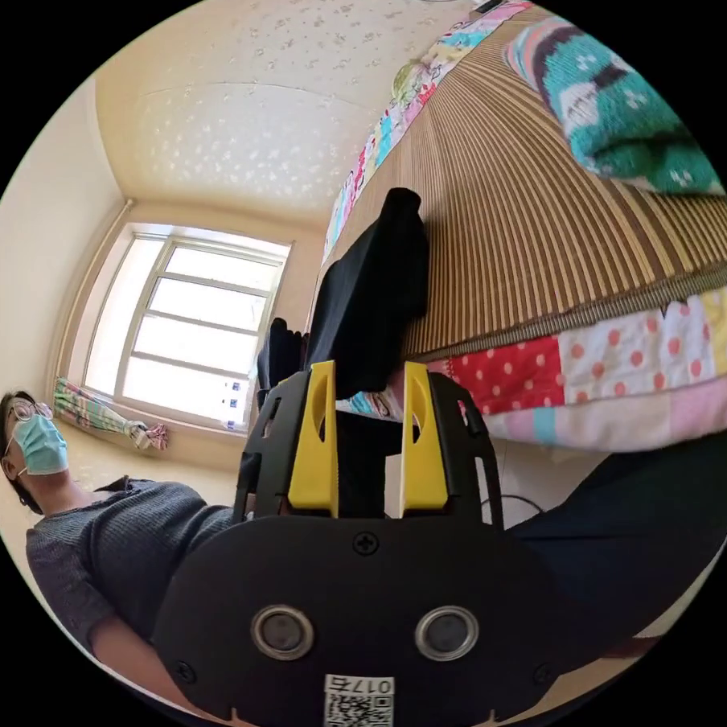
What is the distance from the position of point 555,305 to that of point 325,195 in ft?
7.13

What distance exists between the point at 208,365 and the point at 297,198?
1.80 metres

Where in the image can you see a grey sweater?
(116, 539)

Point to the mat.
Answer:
(542, 217)

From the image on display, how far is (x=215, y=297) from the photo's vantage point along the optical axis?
1971mm

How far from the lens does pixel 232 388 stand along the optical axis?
191.3cm

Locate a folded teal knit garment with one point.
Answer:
(622, 112)

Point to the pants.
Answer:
[377,289]

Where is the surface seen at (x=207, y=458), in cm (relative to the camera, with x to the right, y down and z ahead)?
(-141.3, 84.7, 163.1)

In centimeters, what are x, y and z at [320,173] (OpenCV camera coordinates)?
(-35.4, -155.9, 144.9)

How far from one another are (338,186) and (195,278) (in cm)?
168.5

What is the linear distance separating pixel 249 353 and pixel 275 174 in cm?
167.1

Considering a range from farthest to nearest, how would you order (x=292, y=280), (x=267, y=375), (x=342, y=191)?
(x=292, y=280)
(x=342, y=191)
(x=267, y=375)

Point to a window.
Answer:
[204, 330]

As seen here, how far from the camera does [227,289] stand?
201.0 cm

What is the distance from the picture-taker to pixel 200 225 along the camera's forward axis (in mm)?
1725

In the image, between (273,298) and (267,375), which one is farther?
(273,298)

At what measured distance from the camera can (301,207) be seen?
1841 millimetres

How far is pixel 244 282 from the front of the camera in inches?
82.22

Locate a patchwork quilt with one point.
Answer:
(622, 362)

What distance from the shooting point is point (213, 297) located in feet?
6.43

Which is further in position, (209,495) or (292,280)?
(292,280)

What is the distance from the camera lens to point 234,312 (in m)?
2.03
